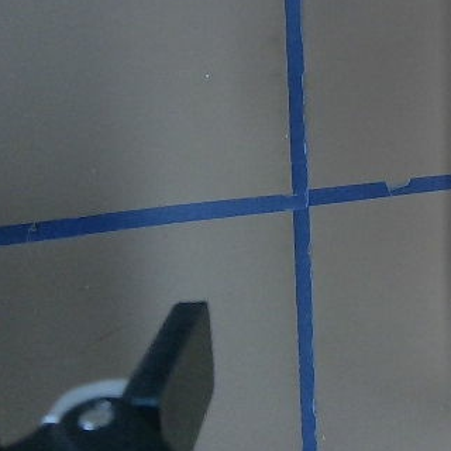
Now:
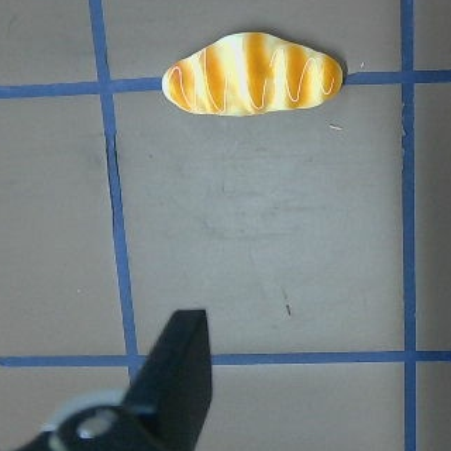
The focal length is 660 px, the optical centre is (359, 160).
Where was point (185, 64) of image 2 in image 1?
out of view
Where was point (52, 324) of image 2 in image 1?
out of view
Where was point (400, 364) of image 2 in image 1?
out of view
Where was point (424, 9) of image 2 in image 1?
out of view
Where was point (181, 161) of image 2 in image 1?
out of view
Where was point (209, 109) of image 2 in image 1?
out of view
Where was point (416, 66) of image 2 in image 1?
out of view
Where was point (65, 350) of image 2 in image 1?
out of view
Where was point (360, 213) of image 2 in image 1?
out of view
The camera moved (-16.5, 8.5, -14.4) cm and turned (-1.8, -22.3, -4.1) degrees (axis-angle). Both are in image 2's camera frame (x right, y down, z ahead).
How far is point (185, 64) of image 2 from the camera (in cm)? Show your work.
Same point in image 1: out of view, so can't triangulate
Depth by eye ~ 49.9 cm
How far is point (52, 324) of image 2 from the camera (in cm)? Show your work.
Same point in image 1: out of view, so can't triangulate
Depth by eye ~ 56.7 cm
